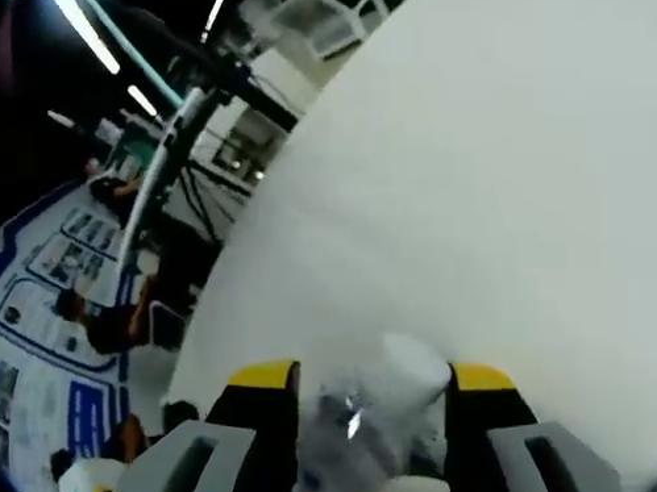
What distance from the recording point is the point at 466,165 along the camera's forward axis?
0.512ft

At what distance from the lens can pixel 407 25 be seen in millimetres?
297

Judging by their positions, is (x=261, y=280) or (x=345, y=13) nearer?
(x=261, y=280)

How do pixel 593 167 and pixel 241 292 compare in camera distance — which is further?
pixel 241 292

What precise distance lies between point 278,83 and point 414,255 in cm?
174.7

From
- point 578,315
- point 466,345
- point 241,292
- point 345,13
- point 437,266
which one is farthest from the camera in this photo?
point 345,13

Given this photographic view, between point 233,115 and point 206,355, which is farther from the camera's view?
point 233,115

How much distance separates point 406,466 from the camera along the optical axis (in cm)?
10.0

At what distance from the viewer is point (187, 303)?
1464 mm

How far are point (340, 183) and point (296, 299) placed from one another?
106 millimetres

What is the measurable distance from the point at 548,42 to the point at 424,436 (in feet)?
0.972

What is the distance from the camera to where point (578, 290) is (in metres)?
0.086

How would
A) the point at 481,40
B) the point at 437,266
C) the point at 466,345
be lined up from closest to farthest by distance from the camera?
the point at 466,345
the point at 437,266
the point at 481,40

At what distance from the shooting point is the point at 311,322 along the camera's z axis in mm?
203

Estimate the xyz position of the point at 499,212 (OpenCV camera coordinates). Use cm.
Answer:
(9.1, -1.8, 13.0)

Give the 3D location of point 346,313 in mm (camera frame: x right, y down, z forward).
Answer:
(12, 45, 182)

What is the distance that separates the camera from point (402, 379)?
0.086 meters

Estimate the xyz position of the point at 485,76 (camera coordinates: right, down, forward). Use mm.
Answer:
(121, -138, 168)

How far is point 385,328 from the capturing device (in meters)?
0.157

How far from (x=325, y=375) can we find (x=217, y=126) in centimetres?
158.6

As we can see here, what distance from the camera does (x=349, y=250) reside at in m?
0.202

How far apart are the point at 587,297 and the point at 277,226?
0.274 metres

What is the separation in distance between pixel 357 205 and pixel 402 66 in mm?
183
